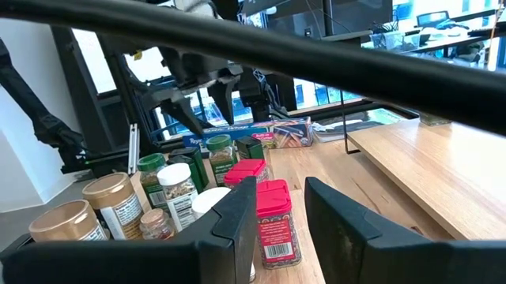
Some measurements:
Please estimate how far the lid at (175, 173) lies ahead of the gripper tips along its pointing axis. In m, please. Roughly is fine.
0.21m.
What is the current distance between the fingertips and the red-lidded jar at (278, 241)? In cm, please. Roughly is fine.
19cm.
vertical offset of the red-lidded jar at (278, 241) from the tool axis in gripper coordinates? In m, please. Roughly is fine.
Down by 0.14m.
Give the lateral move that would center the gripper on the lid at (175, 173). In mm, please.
Left by 122mm.
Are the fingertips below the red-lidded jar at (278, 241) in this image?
No.
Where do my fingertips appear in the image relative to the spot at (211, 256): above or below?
Above.
